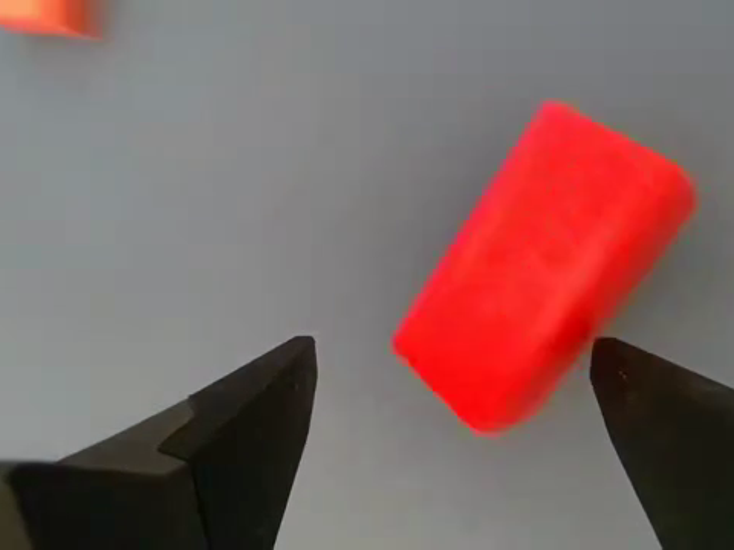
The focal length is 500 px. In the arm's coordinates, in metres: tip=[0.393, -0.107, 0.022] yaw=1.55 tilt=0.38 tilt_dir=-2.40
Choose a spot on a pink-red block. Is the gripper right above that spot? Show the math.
Pink-red block: at (540, 283)
Going straight down, the gripper lands at: (458, 365)
Offset right in the image ≈ 0.018 m
Offset up in the image ≈ 0.018 m
Image right, in the arm's axes = (cos(yaw), sin(yaw)) = (cos(1.55), sin(1.55)) = (0.021, 1.000)
Image up, in the arm's axes = (-sin(yaw), cos(yaw)) = (-1.000, 0.021)
Move = offset right × image right + offset up × image up = 0.018 × (0.021, 1.000) + 0.018 × (-1.000, 0.021) = (-0.018, 0.018) m
Goal = tip + move = (0.393, -0.107) + (-0.018, 0.018) = (0.375, -0.089) m
Length of the move = √((-0.018)² + 0.018²) = 0.025 m
Lined up (within 0.02 m)? 0.025 ≥ 0.02, so no
